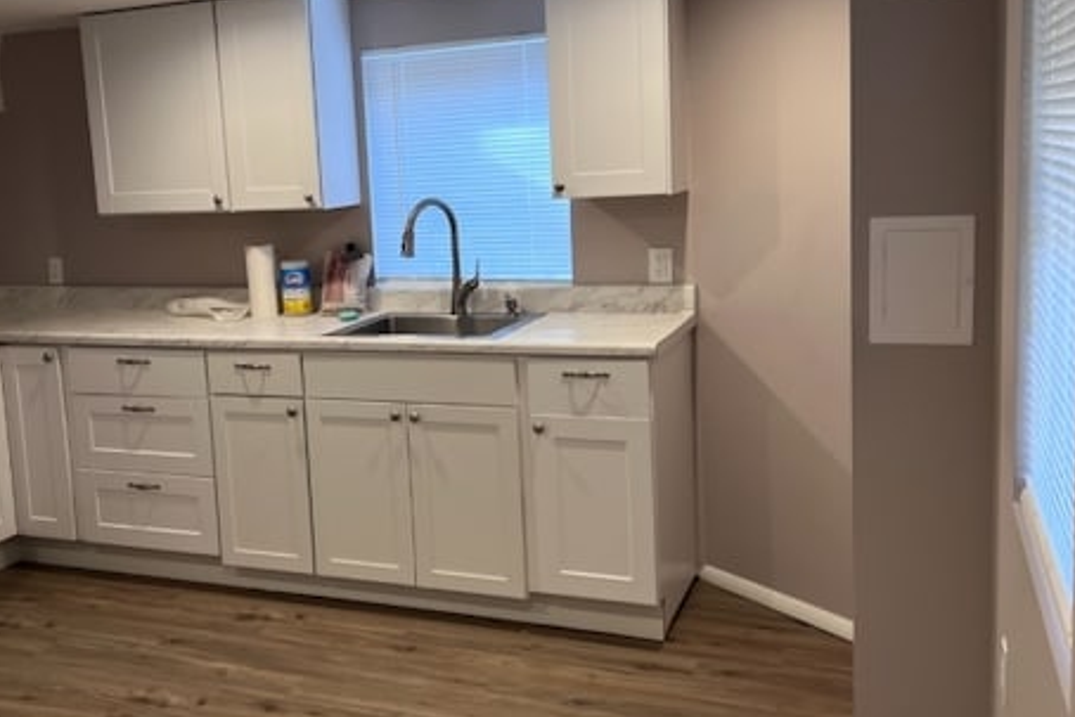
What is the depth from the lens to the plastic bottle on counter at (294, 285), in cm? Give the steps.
Opposite edges: (293, 260), (298, 316)
True size across the line of sight ~ 21.9 cm
Apparent size = sqrt((298 - 293)**2 + (316 - 260)**2) = 56 px
Focal length ~ 1110 px
Distance from the camera = focal length * true size / apparent size = 1110 * 21.9 / 56 = 434.1 cm
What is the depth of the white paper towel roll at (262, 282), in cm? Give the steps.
Opposite edges: (260, 245), (264, 319)
True size across the line of sight ~ 29.3 cm
Apparent size = sqrt((264 - 260)**2 + (319 - 245)**2) = 74 px
Distance from the camera = focal length * true size / apparent size = 1110 * 29.3 / 74 = 439.5 cm
